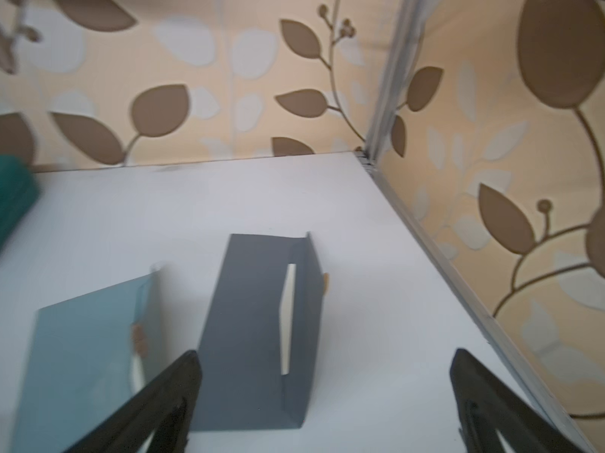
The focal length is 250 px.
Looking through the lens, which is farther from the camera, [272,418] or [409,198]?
[409,198]

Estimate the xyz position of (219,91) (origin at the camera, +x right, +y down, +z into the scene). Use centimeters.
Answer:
(-15.1, -23.3, 47.9)

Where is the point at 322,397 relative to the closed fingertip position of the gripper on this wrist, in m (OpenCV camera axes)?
(0.013, 0.113, 0.164)

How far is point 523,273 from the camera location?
0.971 feet

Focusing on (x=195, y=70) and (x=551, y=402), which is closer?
(x=551, y=402)

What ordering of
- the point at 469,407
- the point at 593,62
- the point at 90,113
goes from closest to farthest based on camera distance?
the point at 469,407 → the point at 593,62 → the point at 90,113

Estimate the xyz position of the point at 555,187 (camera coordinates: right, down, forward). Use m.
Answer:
(0.273, -0.040, 0.251)

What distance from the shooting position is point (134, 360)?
0.901 ft

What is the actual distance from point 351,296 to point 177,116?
1.408 ft

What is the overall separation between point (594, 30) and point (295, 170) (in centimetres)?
44.3

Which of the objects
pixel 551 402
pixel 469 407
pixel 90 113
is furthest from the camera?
pixel 90 113

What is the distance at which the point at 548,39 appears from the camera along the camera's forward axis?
236 mm

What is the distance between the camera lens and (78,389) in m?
0.257

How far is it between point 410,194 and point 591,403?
33.1 centimetres

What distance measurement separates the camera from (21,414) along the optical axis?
24.4cm

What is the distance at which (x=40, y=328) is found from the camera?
0.965ft

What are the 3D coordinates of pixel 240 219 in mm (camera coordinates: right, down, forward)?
(-99, -12, 430)

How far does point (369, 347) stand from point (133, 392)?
0.242 metres

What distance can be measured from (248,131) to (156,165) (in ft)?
0.628

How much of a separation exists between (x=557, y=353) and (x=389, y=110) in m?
0.415

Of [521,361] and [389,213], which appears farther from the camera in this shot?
[389,213]

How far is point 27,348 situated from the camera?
0.919ft

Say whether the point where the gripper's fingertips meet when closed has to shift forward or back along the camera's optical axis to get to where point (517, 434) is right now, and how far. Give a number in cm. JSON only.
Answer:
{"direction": "back", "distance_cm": 3.9}

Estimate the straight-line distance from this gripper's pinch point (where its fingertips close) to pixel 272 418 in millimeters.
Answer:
195

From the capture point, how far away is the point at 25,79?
0.393 meters

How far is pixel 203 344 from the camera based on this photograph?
0.942 ft

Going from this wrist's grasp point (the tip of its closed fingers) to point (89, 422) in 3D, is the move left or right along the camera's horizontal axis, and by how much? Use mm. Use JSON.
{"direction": "left", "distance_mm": 192}
